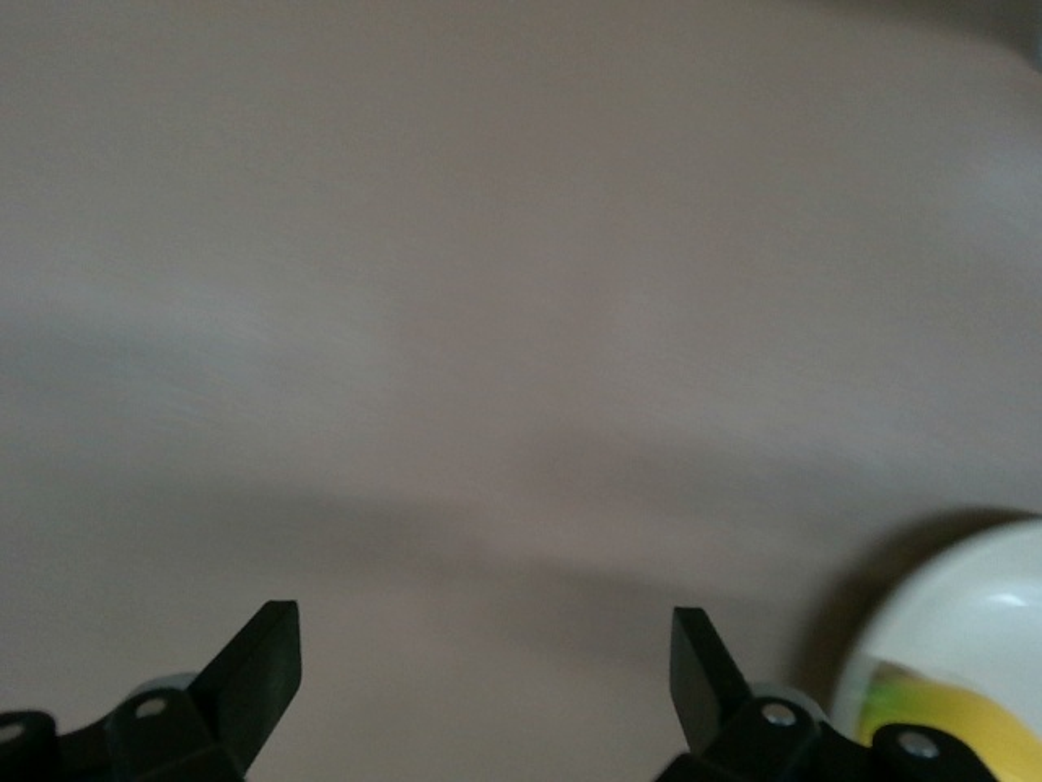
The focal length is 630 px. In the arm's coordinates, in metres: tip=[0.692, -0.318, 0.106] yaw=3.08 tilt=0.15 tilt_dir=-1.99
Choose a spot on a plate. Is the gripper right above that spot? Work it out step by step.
Plate: pixel (977, 605)
Spot straight below the gripper: (490, 557)
Error right in the picture ≈ 0.206 m
Error up in the picture ≈ -0.023 m
Picture right, in the arm's axes = (cos(yaw), sin(yaw)) = (cos(3.08), sin(3.08)) = (-0.998, 0.062)
Picture up, in the arm's axes = (-sin(yaw), cos(yaw)) = (-0.062, -0.998)
Move = error right · picture right + error up · picture up = 0.206 · (-0.998, 0.062) + (-0.023) · (-0.062, -0.998) = (-0.204, 0.036) m
Target = tip + move = (0.692, -0.318) + (-0.204, 0.036) = (0.488, -0.282) m
Length of the move = √((-0.204)² + 0.036²) = 0.207 m
Lined up (within 0.02 m)? 0.207 ≥ 0.02, so no
